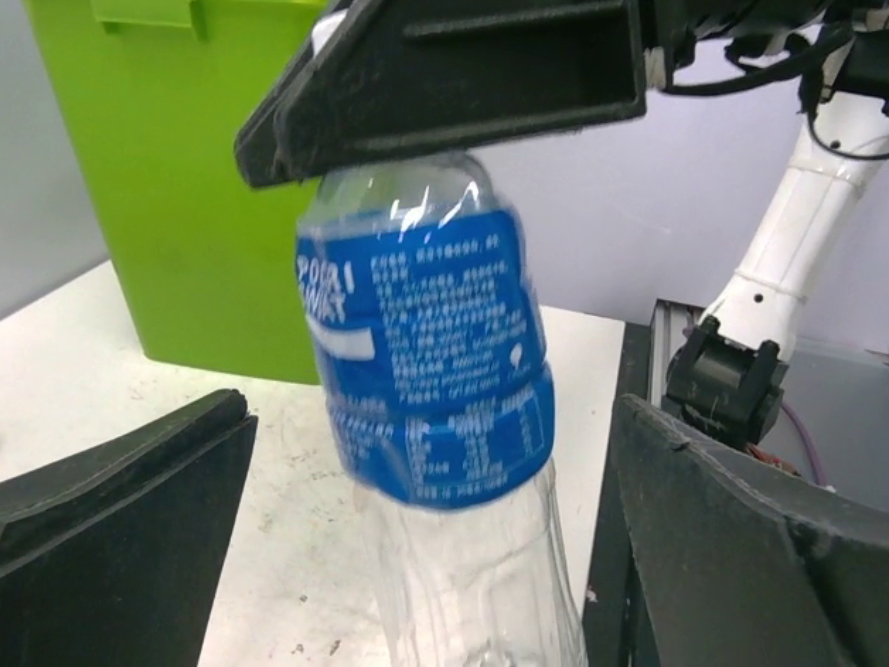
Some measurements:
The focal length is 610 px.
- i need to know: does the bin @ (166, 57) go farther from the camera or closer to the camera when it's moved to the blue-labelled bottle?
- Closer
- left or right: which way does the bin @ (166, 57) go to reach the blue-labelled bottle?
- Right
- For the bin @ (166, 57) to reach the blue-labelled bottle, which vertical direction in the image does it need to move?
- Down
